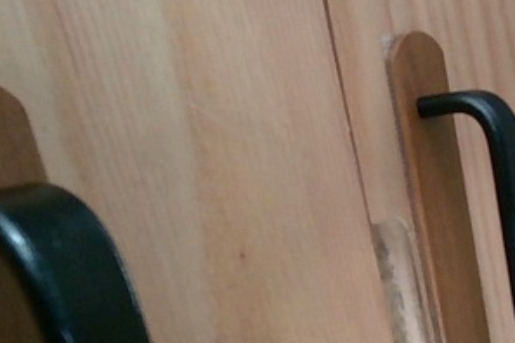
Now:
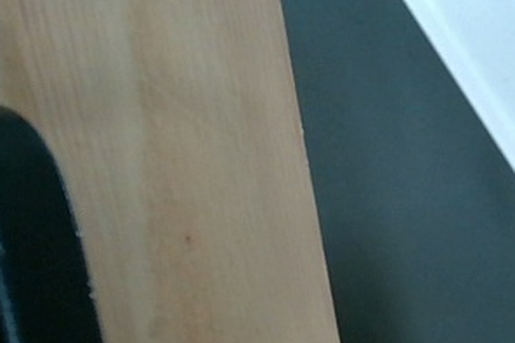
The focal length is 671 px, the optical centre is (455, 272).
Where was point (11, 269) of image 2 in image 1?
on the gripper
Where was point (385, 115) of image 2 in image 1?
out of view
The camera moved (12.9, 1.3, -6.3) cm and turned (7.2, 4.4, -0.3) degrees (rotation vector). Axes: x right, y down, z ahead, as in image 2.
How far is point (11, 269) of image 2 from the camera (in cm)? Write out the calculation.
Match in image 1: it moves with the camera, so can't triangulate
Depth ≈ 9.1 cm
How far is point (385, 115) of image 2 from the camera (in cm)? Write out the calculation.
Match in image 1: out of view, so can't triangulate
Depth ≈ 36.8 cm
